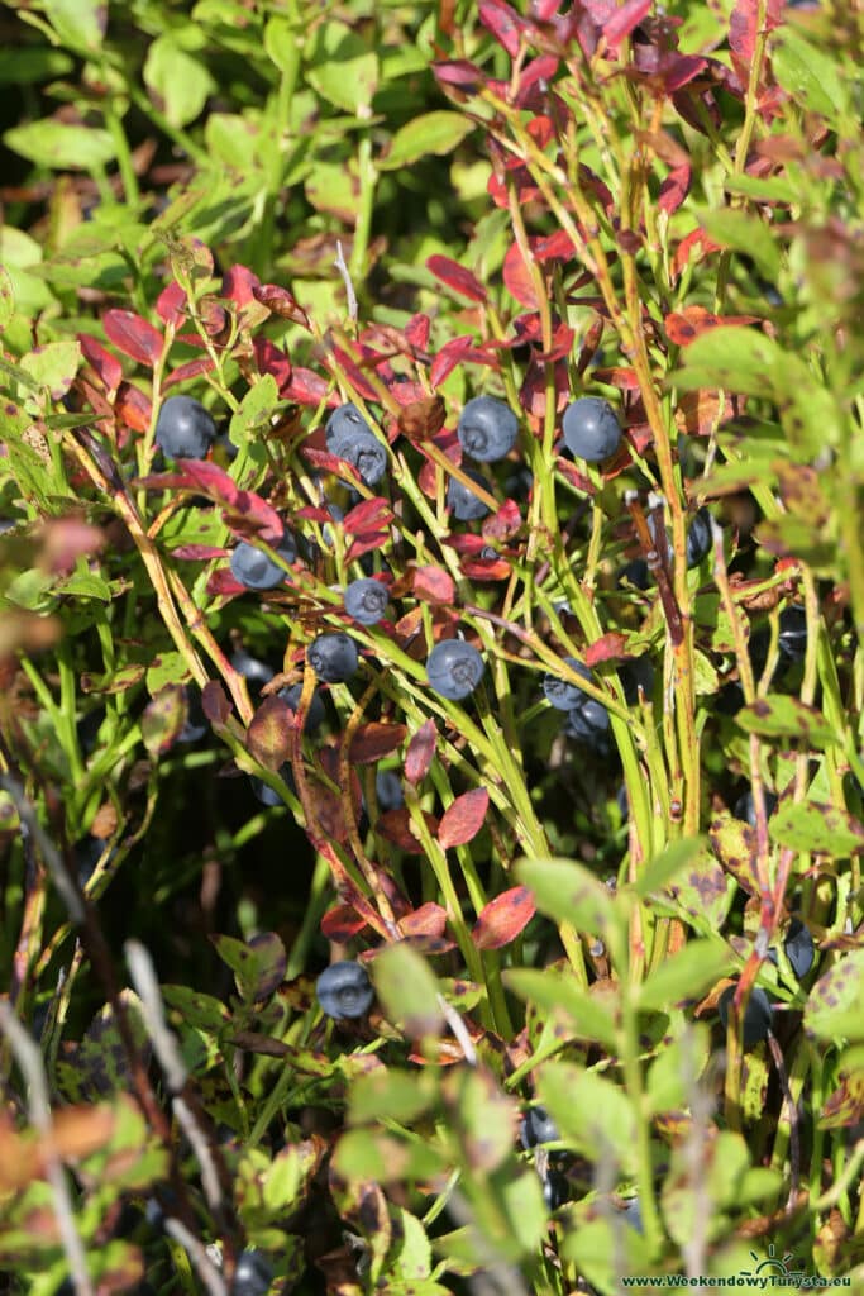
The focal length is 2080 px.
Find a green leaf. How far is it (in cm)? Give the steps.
Pixel: (590, 1113)
Opposite edges: (544, 1065), (635, 1167)
Size in pixels = √((635 - 544)² + (1167 - 1065)²) = 137 px
Real size ≈ 1.7 cm
Distance from the camera = focal length · real size / size in pixels = 2080 · 1.7 / 137 = 25.8 cm
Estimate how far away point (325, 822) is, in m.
0.328
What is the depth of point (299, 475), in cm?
36.0
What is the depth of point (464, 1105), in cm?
25.1
